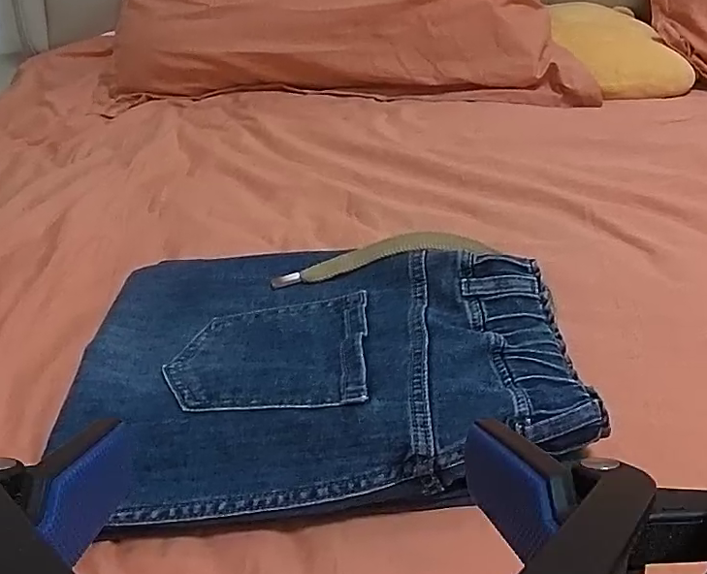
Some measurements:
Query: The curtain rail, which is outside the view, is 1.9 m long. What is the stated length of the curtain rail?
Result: The curtain rail is stated to be 1.9 m long.
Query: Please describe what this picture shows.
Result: A folded garment lies on a neatly spread bed between the two jaws of a gripper, with soft furnishings at the far end.
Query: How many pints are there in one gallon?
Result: There are eight pints in one gallon.
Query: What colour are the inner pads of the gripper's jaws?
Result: Dark blue
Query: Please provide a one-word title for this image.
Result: Laundry
Query: distance from camera to the olive drawstring at (351, 261)? Round it. Tell me briefly.
Result: Approximately 54 cm.
